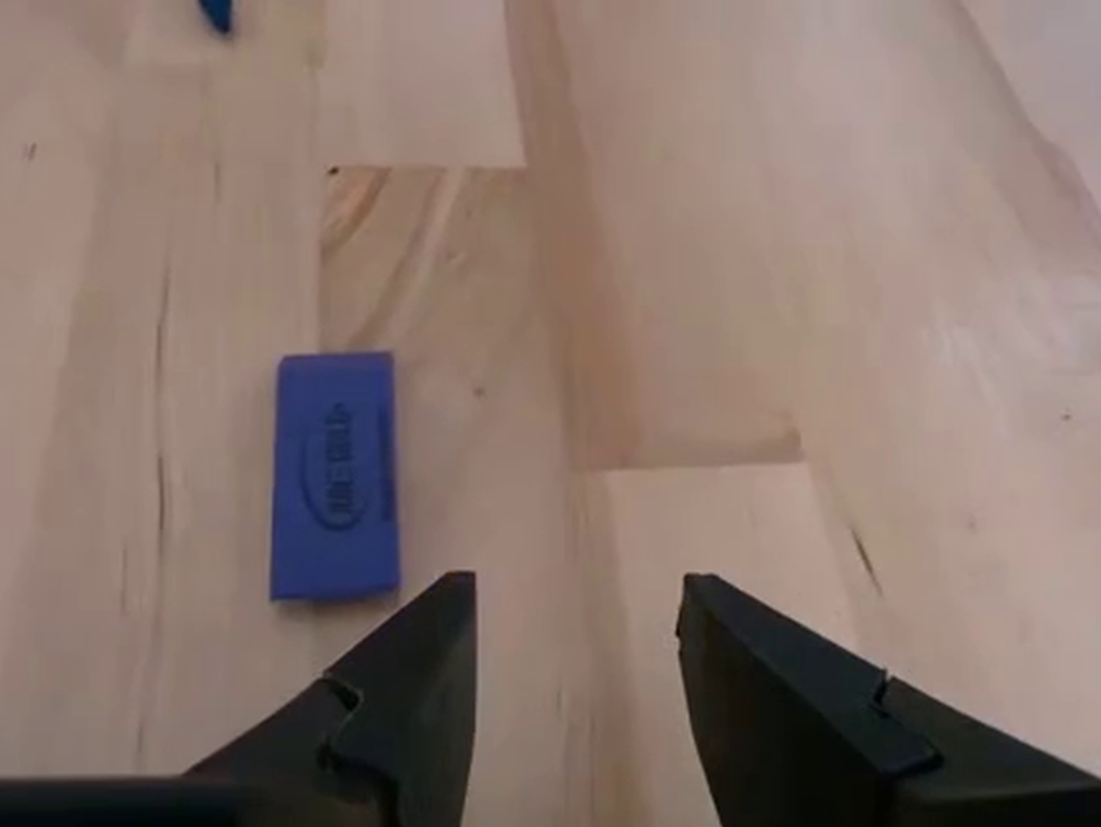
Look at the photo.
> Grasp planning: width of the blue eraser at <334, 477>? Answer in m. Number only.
0.020
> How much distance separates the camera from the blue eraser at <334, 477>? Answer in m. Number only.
0.140
